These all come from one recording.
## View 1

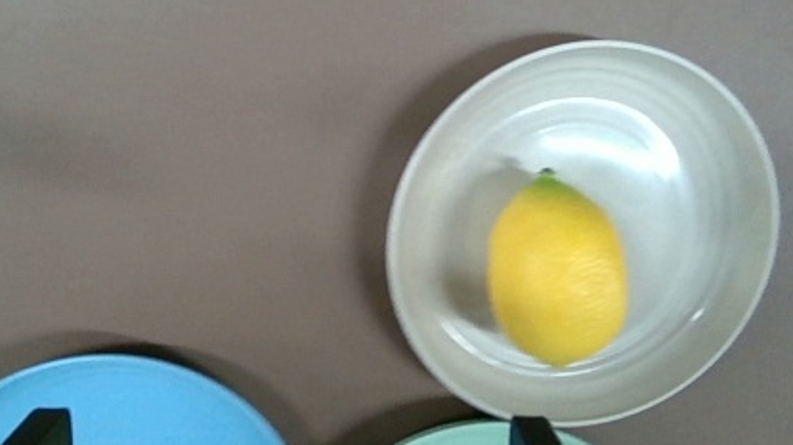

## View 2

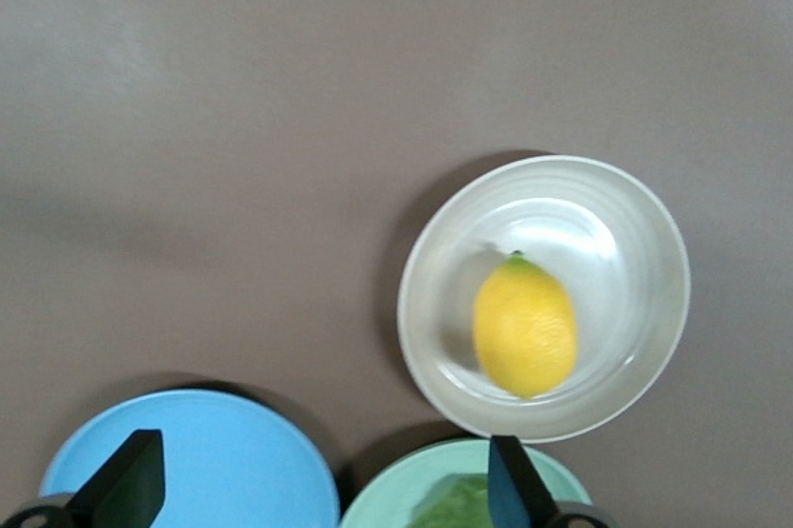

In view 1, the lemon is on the right.
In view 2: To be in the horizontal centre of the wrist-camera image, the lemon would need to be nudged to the left.
